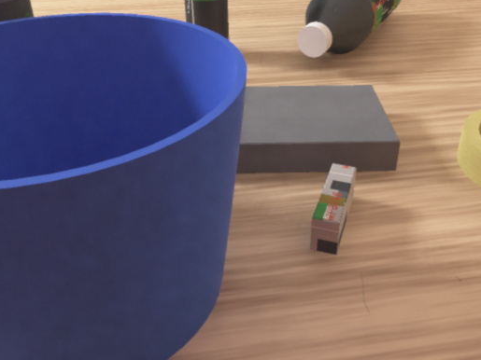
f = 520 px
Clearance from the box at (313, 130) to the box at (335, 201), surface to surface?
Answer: 23 mm
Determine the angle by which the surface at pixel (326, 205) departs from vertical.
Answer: 90 degrees
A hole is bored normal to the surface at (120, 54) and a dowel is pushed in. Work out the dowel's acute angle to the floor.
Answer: 7 degrees
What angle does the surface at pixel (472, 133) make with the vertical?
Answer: 89 degrees
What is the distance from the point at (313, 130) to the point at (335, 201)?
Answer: 79 mm
